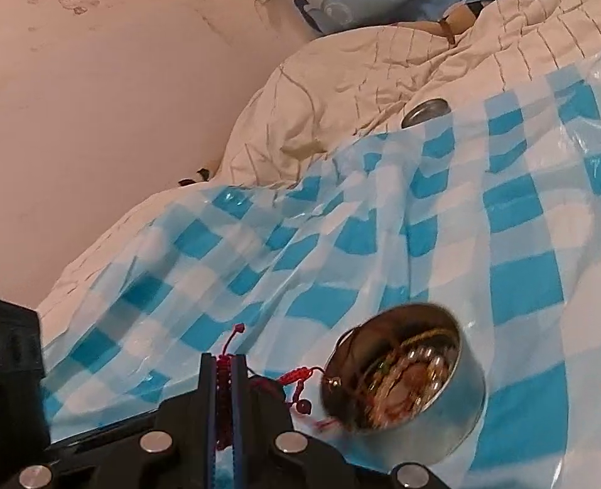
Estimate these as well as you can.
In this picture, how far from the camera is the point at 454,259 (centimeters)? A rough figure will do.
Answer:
32 centimetres
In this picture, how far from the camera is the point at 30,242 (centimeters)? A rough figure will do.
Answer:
70 centimetres
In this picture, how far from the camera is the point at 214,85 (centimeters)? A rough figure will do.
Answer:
112 centimetres
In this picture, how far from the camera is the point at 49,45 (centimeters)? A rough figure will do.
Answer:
80 centimetres
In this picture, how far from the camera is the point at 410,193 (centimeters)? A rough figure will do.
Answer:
43 centimetres
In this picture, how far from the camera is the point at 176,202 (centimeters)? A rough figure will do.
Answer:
56 centimetres
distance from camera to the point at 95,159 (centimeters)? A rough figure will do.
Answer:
84 centimetres
